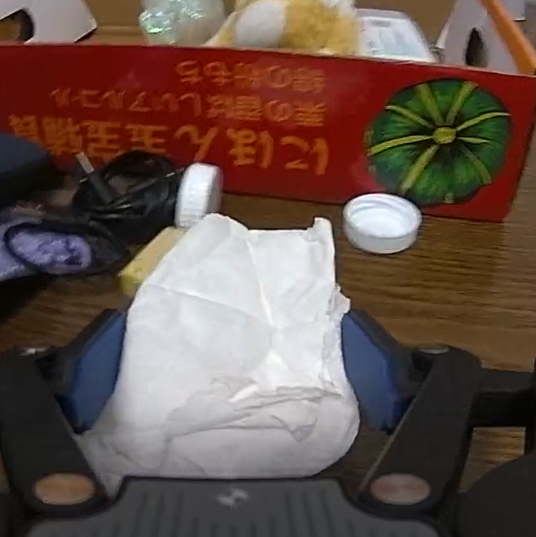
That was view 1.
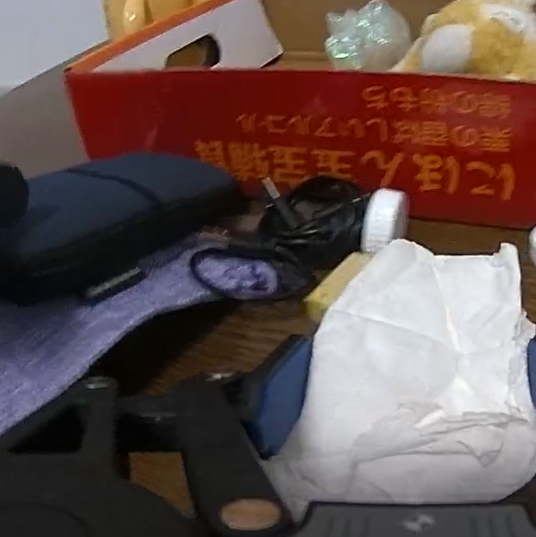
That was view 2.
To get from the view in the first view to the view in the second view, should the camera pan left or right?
left
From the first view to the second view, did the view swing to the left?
yes
